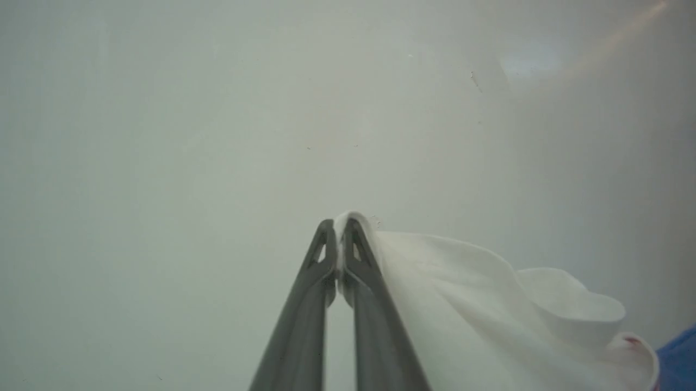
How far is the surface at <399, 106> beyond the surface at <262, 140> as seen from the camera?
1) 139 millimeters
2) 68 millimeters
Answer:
2
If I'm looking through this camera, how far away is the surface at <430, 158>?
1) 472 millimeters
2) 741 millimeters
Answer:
1
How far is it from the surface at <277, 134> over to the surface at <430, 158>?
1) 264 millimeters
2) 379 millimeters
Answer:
1
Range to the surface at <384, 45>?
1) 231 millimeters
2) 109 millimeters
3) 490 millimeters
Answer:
3
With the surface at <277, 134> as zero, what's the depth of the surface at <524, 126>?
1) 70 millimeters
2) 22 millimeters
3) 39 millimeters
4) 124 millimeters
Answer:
1
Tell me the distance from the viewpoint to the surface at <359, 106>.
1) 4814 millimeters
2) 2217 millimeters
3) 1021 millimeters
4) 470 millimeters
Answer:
4
